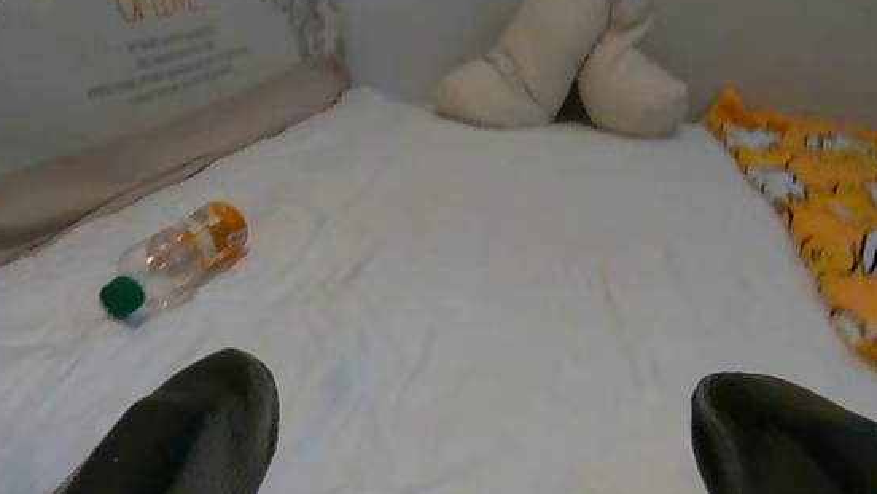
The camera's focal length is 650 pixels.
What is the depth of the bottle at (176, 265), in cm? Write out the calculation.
True size ≈ 6.3 cm
Opposite edges: (158, 233), (192, 294)
Apparent size = sqrt((192 - 158)^2 + (294 - 233)^2) = 70 px
Depth = focal length * true size / apparent size = 650 * 6.3 / 70 = 58.5 cm
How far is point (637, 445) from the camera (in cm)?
43.0
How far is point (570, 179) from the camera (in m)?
0.908
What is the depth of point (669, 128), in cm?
115.1
